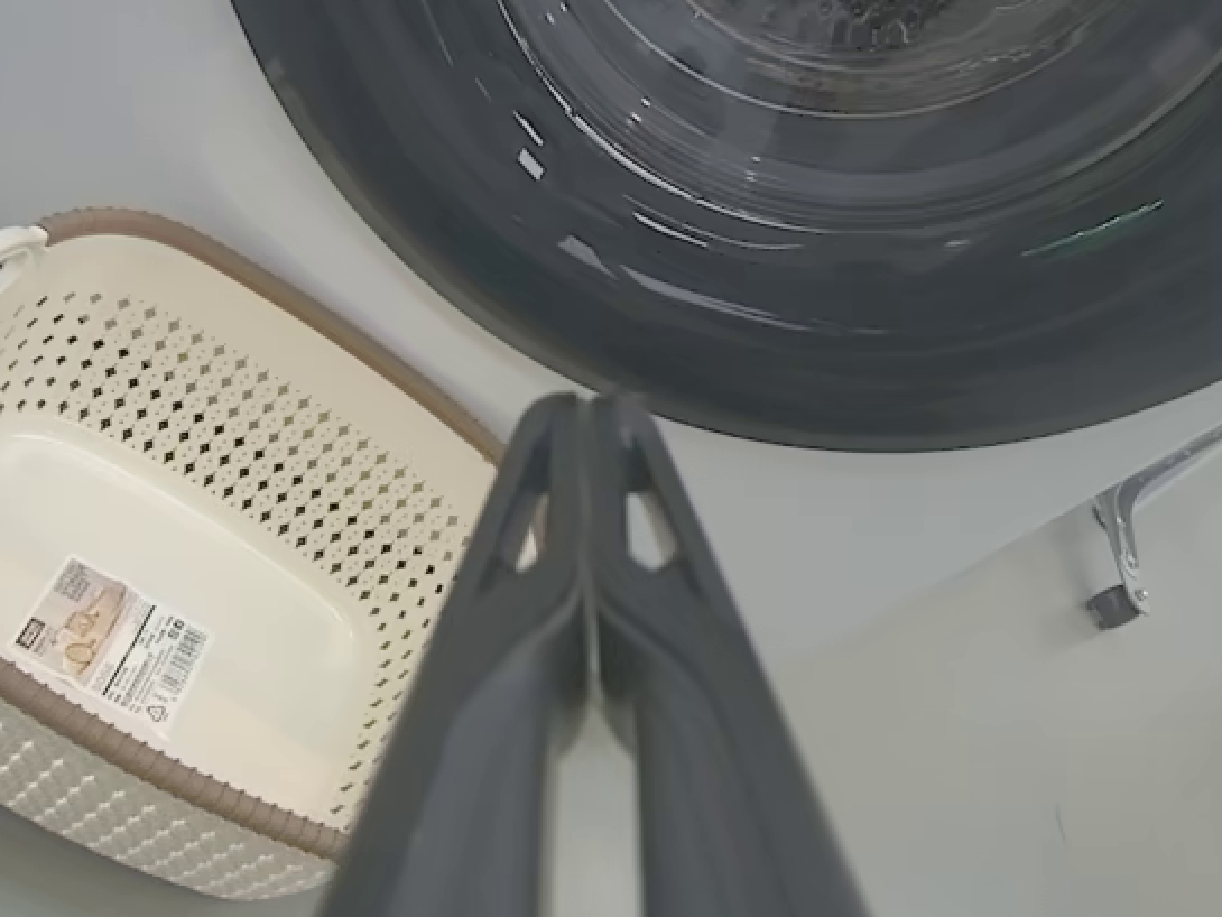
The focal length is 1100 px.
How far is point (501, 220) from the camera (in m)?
0.460
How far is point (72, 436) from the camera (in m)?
0.558
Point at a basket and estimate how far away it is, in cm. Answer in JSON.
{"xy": [151, 485], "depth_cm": 57.6}
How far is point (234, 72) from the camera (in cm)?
48.1
